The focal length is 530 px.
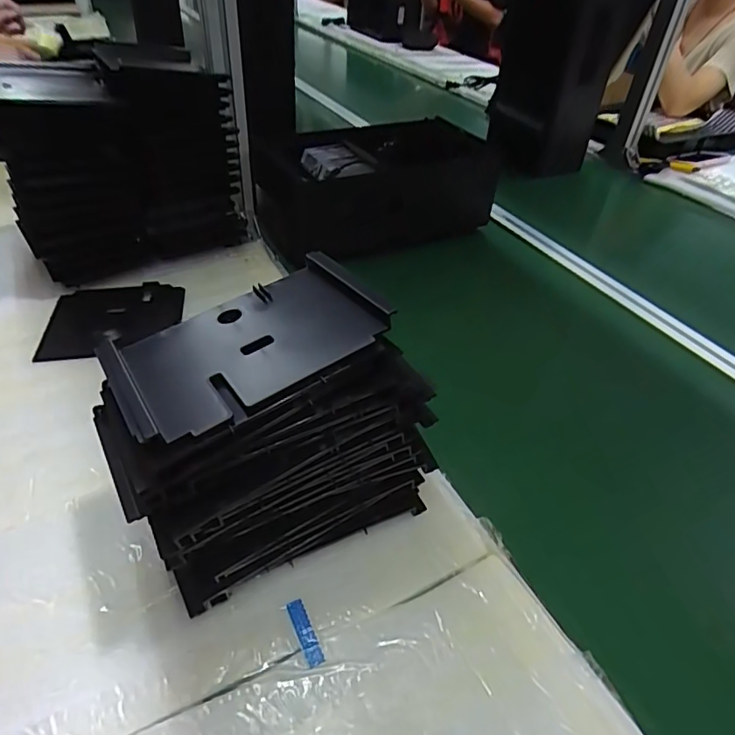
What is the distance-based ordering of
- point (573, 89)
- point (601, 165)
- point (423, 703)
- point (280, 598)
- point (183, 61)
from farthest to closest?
point (601, 165), point (573, 89), point (183, 61), point (280, 598), point (423, 703)

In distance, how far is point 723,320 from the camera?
1681 millimetres

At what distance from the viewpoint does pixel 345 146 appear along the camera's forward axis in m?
0.835

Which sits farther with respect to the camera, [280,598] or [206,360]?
[280,598]

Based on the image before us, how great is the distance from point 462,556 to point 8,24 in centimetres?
146.1

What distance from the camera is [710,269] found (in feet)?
5.178

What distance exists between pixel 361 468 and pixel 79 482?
269 millimetres

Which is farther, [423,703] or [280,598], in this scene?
[280,598]

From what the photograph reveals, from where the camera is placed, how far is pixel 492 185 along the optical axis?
0.845 m

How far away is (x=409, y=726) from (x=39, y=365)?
0.521 metres

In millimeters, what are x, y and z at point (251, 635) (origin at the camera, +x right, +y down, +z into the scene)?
(-85, 196, 386)

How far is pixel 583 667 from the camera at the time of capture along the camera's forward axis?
0.373 metres

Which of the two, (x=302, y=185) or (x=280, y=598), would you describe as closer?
(x=280, y=598)

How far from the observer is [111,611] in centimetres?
39.5

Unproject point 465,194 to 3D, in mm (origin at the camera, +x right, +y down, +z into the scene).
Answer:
(158, -279, 855)

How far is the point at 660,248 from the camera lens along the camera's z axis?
155.8 cm

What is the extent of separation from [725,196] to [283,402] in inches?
44.65

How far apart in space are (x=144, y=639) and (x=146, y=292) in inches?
17.78

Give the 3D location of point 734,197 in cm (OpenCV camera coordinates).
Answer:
(73.7, -34.2, 106.2)

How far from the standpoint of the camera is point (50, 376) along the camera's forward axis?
0.583 m

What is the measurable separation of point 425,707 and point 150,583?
8.79 inches

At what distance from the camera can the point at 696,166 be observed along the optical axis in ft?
3.722

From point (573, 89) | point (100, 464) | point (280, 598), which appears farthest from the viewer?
point (573, 89)
